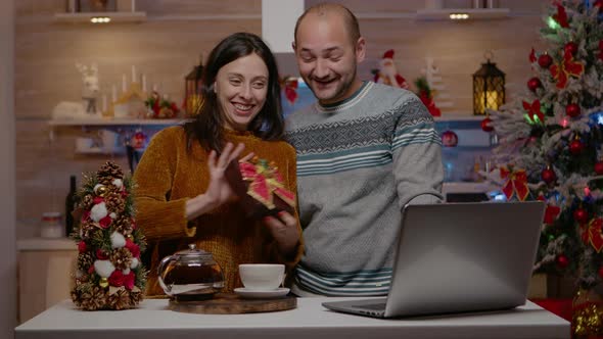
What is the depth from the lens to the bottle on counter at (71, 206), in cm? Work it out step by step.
Edges: (72, 175), (67, 236)
Real span parallel to the image plane: about 36.7 cm
Span in pixels = sqrt((72 - 67)^2 + (236 - 175)^2) = 61 px
Focal length: about 860 px
Distance from the camera = focal length * real span / span in pixels = 860 * 36.7 / 61 = 517.4 cm
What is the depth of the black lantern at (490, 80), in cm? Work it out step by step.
Edges: (488, 53), (489, 109)
Real span parallel to the image plane: about 33.9 cm
Span in pixels = sqrt((489 - 488)^2 + (109 - 53)^2) = 56 px
Distance from the camera = focal length * real span / span in pixels = 860 * 33.9 / 56 = 520.6 cm
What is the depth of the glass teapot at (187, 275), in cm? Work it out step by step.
Edges: (157, 276), (224, 276)
Real span parallel to the image plane: about 13.4 cm
Span in pixels = 224 - 157 = 67 px
Distance from the camera = focal length * real span / span in pixels = 860 * 13.4 / 67 = 172.0 cm
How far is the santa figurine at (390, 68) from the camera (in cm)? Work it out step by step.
Edges: (392, 49), (392, 85)
Real span parallel to the image plane: about 21.9 cm
Span in pixels = 85 - 49 = 36 px
Distance from the camera = focal length * real span / span in pixels = 860 * 21.9 / 36 = 523.2 cm
